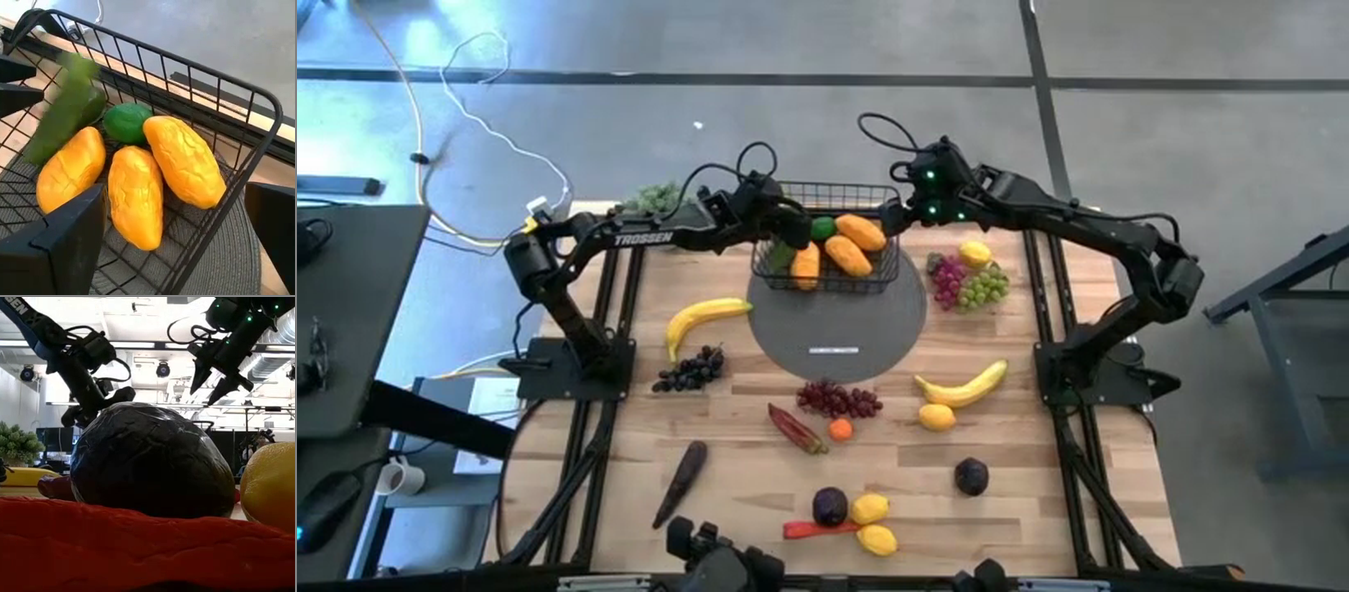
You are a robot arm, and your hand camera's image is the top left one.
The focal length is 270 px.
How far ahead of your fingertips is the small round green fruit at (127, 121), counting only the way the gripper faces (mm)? around 206 millimeters
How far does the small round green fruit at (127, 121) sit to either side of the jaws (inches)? 1.6 inches to the left
